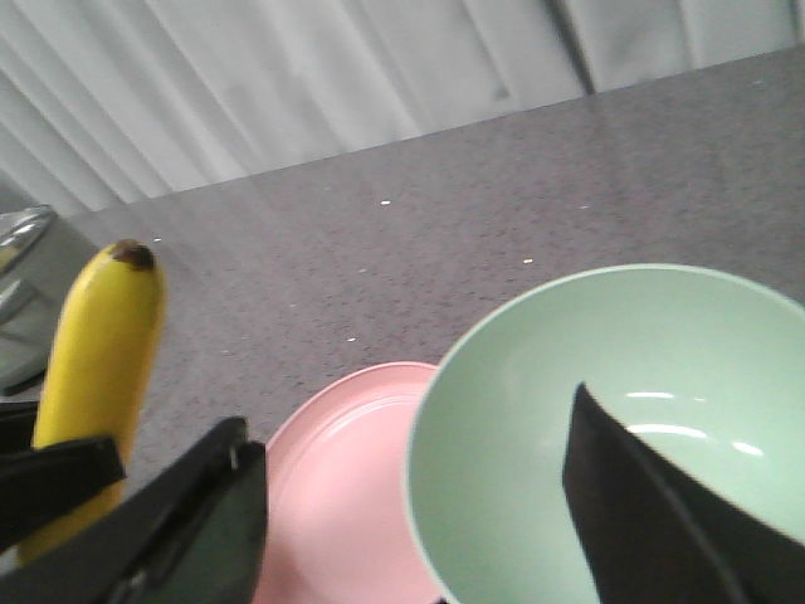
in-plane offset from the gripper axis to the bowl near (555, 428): right: 8.8 cm, then down: 13.5 cm
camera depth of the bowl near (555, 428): 36.5 cm
